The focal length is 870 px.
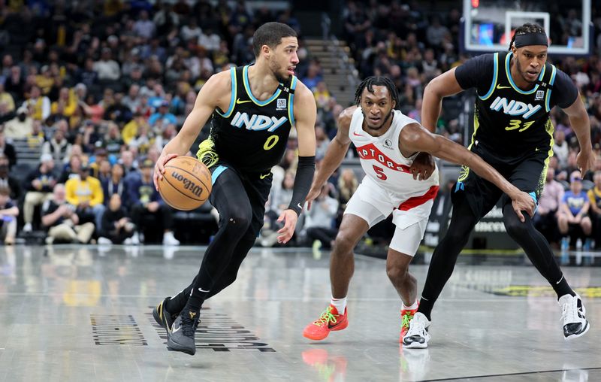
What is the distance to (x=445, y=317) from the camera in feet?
23.4

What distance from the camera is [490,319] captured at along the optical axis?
7.08 meters

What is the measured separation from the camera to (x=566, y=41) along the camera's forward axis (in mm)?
13484

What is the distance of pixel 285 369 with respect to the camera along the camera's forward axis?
488cm

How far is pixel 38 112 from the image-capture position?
57.3 feet

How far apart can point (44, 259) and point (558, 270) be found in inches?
317

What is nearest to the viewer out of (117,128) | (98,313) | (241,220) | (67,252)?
(241,220)

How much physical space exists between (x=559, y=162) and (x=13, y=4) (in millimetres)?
14446

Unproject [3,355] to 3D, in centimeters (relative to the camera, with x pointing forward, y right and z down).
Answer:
(512, -175, 97)

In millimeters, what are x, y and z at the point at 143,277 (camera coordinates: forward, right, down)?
(9859, -1783, 987)

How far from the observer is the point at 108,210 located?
14.7 metres

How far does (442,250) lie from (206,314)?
2.23 metres

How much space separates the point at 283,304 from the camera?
7852 millimetres

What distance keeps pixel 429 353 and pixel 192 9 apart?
18.7 metres

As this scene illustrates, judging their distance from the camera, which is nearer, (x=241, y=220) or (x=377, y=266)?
(x=241, y=220)

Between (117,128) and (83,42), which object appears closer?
(117,128)

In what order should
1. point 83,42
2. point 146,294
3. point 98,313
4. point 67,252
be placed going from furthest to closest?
1. point 83,42
2. point 67,252
3. point 146,294
4. point 98,313

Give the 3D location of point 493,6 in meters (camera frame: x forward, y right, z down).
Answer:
(12.95, 2.89, -2.76)

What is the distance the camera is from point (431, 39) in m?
23.6

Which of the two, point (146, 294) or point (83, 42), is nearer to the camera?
point (146, 294)

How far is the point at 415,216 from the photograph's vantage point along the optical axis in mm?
5988

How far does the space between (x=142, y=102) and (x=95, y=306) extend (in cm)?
1113

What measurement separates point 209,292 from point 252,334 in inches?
35.7
